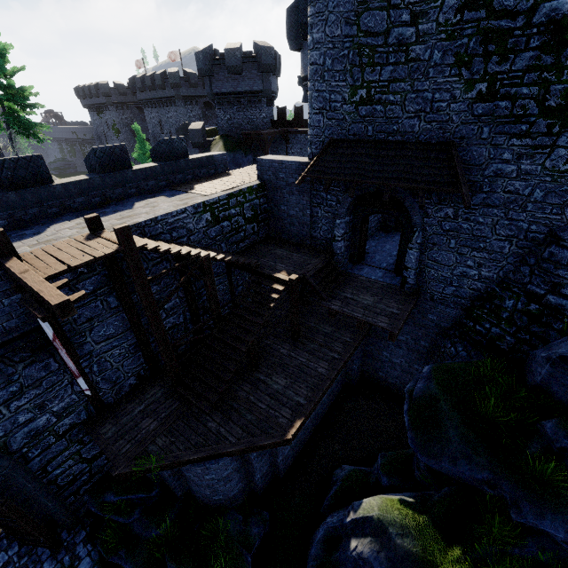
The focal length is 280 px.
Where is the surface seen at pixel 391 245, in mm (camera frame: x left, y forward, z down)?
(-5912, 15570, -2117)

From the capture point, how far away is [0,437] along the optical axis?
26.2 feet

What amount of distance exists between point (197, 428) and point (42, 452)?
4813 millimetres

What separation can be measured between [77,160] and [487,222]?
9234 cm

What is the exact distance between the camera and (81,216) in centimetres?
1017

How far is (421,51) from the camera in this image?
27.5 feet

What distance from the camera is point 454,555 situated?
7.20m

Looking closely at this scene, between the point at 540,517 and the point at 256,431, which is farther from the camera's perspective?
the point at 256,431

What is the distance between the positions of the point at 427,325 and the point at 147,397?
1160 centimetres

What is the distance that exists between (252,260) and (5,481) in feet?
36.5

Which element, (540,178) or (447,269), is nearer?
(540,178)

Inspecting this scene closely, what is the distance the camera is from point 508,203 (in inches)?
345

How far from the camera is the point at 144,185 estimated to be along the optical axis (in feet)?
41.4

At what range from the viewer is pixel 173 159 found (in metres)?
13.6

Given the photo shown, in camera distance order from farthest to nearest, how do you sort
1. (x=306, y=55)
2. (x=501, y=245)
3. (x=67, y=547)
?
(x=306, y=55)
(x=67, y=547)
(x=501, y=245)

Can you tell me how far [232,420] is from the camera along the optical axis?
976 cm

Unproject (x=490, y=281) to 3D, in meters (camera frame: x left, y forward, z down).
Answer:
(-7.29, 10.03, -0.08)

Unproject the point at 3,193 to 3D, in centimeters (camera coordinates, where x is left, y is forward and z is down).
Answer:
(915, 925, -296)

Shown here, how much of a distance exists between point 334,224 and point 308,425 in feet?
29.6

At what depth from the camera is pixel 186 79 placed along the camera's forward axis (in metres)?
40.0

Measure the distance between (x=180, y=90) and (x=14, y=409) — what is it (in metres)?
44.6

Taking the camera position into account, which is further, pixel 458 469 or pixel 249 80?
pixel 249 80

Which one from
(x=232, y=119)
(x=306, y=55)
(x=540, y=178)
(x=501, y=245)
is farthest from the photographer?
(x=232, y=119)
